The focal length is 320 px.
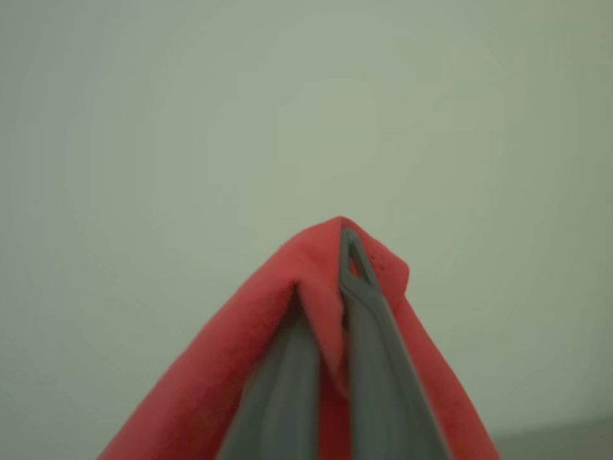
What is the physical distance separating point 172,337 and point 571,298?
69.8 centimetres

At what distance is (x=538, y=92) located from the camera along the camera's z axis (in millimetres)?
452

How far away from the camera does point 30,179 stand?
447 mm

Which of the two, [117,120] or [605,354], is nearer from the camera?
[117,120]

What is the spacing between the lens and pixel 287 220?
480mm

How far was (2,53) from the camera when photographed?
16.03 inches

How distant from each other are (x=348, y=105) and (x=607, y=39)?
41.6 cm

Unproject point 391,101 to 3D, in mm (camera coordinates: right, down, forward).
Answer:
(125, -185, 445)

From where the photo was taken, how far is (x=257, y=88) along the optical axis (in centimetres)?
43.2

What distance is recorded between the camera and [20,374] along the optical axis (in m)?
0.512

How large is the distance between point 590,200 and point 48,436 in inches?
39.92

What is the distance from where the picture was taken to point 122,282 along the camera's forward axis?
1.607 ft

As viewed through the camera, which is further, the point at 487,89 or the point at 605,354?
the point at 605,354

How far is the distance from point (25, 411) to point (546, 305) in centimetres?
92.3

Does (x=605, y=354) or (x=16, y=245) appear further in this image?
(x=605, y=354)

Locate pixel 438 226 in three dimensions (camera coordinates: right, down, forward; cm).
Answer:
(21.4, -0.6, 49.4)

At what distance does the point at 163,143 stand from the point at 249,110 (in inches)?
5.08

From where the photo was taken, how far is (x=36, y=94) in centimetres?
42.2

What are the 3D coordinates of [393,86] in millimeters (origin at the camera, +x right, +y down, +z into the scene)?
(126, -205, 440)

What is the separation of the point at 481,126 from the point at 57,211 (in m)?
0.637

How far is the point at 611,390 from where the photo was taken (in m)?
0.597
